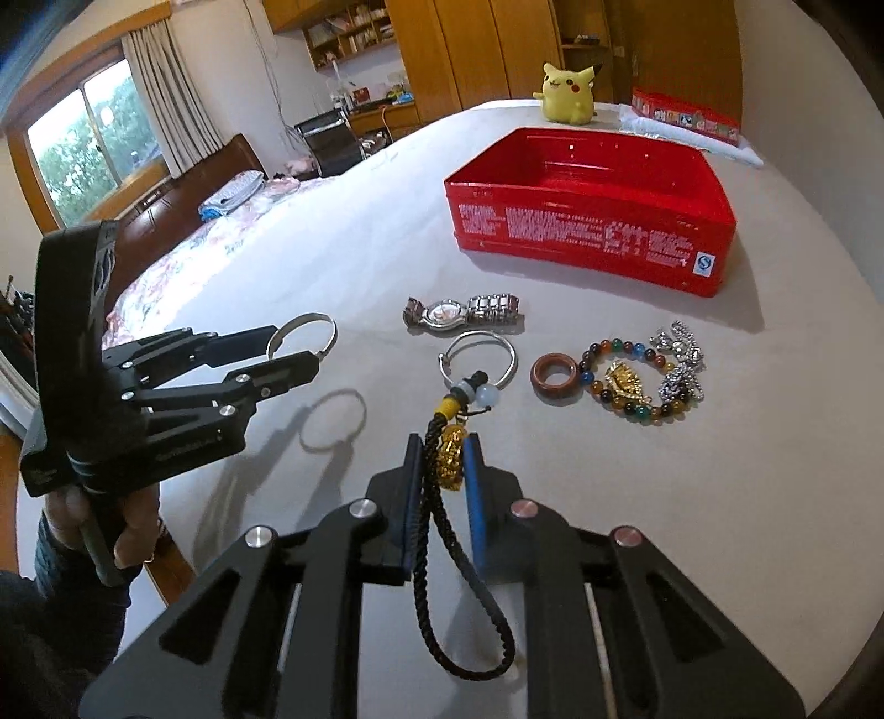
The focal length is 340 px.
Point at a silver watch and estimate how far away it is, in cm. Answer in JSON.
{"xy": [443, 316], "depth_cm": 24.5}
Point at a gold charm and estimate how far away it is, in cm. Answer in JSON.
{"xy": [449, 470], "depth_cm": 11.6}
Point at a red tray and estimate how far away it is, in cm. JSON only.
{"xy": [630, 206], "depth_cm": 19.6}
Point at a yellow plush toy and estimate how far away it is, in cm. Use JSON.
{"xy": [566, 95], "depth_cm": 54.0}
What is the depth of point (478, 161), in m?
0.310
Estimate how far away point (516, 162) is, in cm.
37.5
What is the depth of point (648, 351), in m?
0.187
